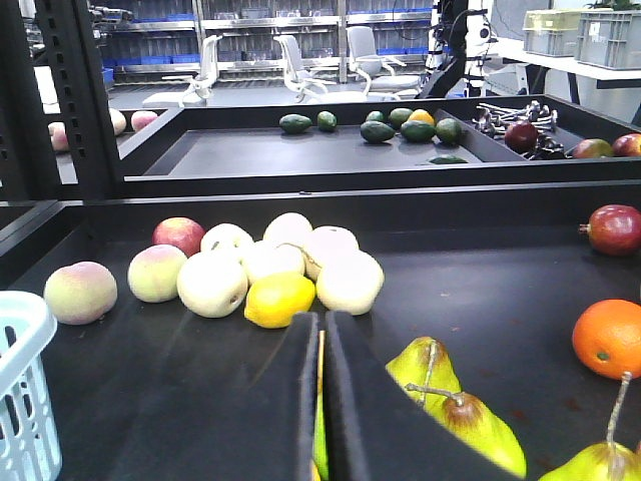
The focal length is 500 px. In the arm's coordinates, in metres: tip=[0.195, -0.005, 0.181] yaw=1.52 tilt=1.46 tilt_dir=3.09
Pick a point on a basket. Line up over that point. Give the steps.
Basket: at (30, 448)
Spot straight below the gripper: below the picture
Error right in the picture ≈ -0.206 m
Error up in the picture ≈ 0.160 m
Picture right, in the arm's axes = (cos(yaw), sin(yaw)) = (cos(1.52), sin(1.52)) = (0.051, 0.999)
Picture up, in the arm's axes = (-sin(yaw), cos(yaw)) = (-0.999, 0.051)
Move = error right * picture right + error up * picture up = -0.206 * (0.051, 0.999) + 0.160 * (-0.999, 0.051) = (-0.170, -0.198) m
New position = tip + move = (0.195, -0.005) + (-0.170, -0.198) = (0.025, -0.203) m
Length of the move = sqrt((-0.170)^2 + (-0.198)^2) = 0.261 m
Lined up before moving (within 0.02 m)? 0.261 >= 0.02, so no
